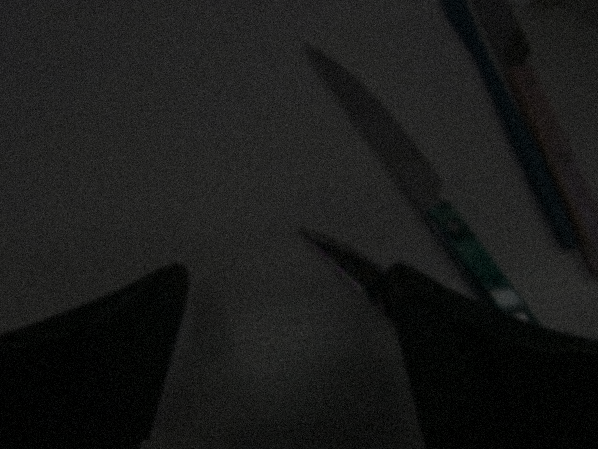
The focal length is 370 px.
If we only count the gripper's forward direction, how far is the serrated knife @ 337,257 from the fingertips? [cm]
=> 1.3 cm.
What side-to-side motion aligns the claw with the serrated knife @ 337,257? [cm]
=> Right 2.2 cm.
